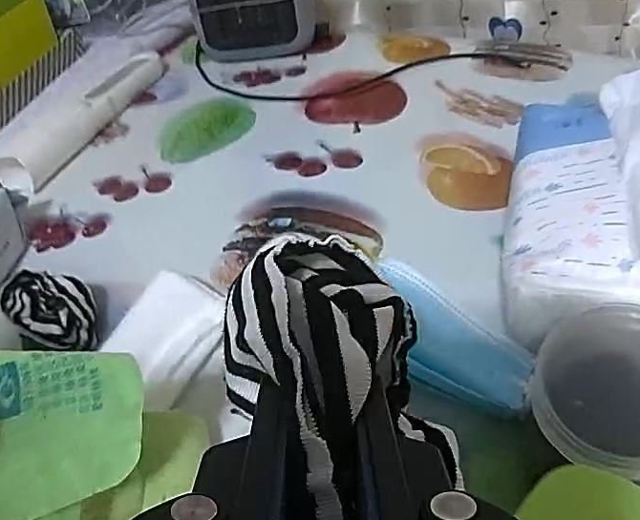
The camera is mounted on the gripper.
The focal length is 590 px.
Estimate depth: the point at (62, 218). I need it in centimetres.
40.5 cm
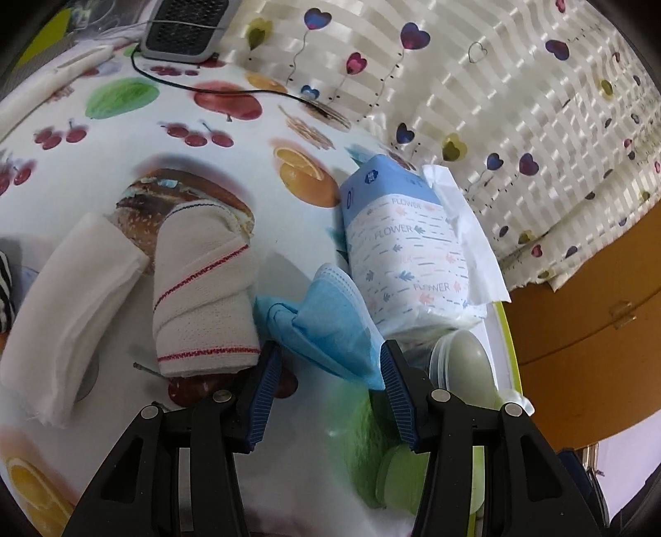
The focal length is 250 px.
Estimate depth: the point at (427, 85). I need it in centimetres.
37.5 cm
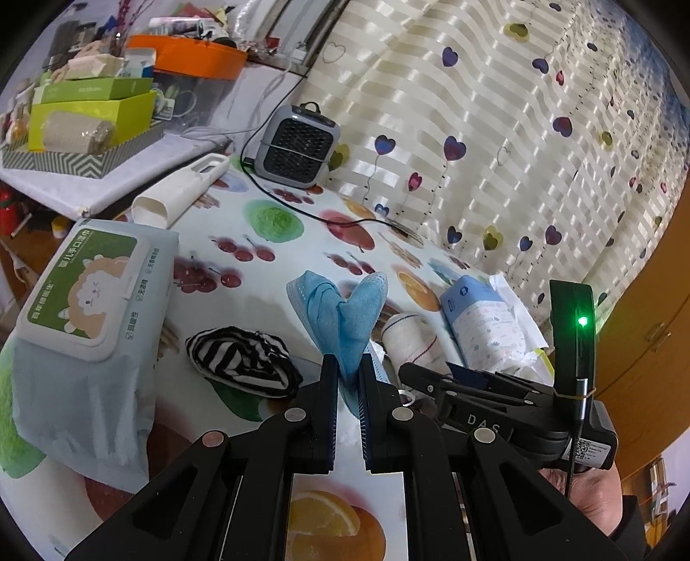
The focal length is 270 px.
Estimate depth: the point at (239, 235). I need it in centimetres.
27.1 cm
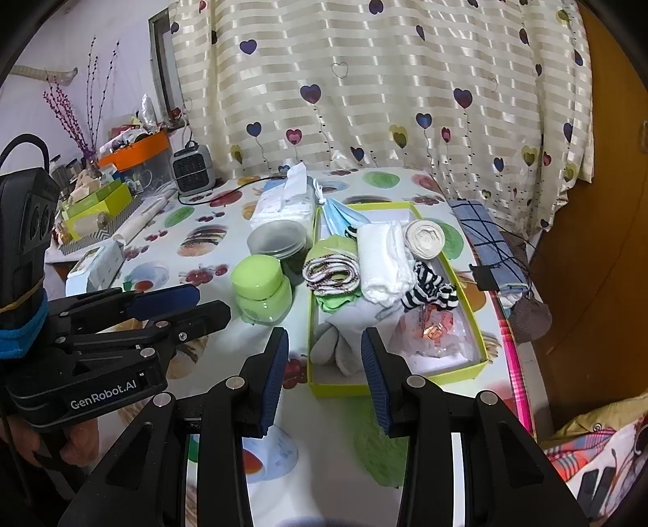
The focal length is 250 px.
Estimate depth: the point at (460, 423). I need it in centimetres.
6.2 cm
